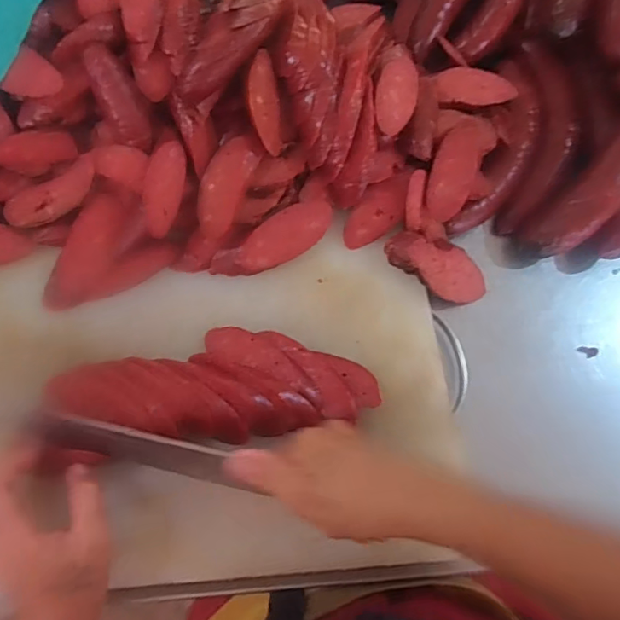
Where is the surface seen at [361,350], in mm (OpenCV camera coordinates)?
(39, 31, 438)

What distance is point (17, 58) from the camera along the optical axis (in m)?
0.37

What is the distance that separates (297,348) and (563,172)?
301 mm

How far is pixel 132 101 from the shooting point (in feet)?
1.29

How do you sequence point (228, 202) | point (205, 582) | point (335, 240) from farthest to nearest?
point (335, 240) > point (228, 202) > point (205, 582)

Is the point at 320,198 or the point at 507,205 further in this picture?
the point at 507,205

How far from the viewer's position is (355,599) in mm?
397

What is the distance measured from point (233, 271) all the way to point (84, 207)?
0.461 ft

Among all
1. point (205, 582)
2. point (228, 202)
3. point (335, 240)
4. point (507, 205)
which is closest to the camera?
point (205, 582)

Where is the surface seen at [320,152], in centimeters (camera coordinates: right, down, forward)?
(0.7, -13.5, 43.1)

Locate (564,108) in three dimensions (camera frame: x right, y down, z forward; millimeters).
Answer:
(251, -205, 539)

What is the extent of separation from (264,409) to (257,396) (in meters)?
0.01

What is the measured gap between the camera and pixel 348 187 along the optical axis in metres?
0.45

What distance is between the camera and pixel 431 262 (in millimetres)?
459

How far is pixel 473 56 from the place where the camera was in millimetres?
535

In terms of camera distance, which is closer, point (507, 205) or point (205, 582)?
point (205, 582)

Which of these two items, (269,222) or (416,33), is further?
(416,33)

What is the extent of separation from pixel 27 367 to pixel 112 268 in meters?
0.11

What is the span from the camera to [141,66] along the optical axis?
39.4 cm

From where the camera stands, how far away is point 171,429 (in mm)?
372

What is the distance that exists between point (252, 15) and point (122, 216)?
19.8 centimetres

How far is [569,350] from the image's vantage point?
0.50 meters

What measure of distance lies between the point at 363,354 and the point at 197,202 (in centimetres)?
19.0
